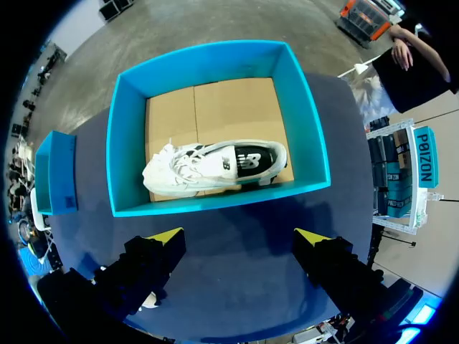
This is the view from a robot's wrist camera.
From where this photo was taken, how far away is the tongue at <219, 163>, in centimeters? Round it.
Roughly 24 centimeters.
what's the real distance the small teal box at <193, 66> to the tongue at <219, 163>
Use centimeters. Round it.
Close to 23 centimeters.
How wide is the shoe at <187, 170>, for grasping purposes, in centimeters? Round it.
Something like 7 centimeters.
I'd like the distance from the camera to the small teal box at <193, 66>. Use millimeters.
Around 258 millimeters.
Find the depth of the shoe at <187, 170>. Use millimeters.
I'd estimate 246 millimeters.
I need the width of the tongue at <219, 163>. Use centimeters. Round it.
That'd be about 4 centimeters.
